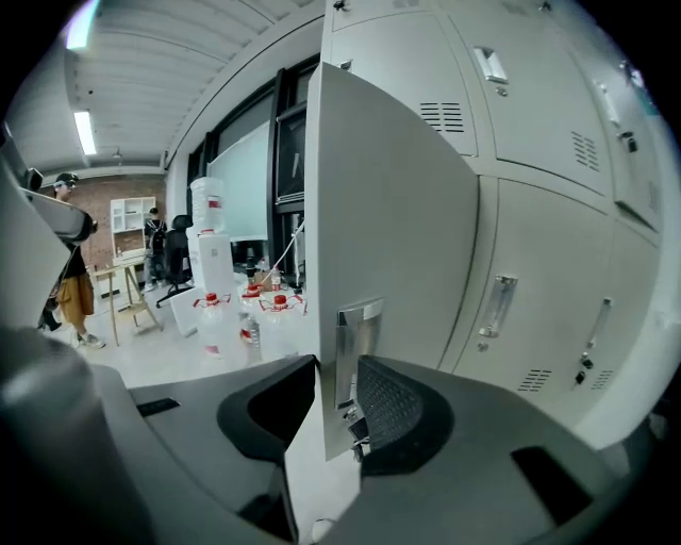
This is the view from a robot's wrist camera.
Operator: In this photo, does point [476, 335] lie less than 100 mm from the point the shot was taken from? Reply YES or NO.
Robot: NO
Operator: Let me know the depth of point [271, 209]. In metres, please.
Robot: roughly 1.247 m
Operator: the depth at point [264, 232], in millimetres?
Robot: roughly 1494 mm
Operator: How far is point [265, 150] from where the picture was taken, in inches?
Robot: roughly 49.2 in
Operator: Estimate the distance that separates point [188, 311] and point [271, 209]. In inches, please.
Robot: roughly 43.5 in
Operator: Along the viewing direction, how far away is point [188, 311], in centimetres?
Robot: roughly 102.4 cm
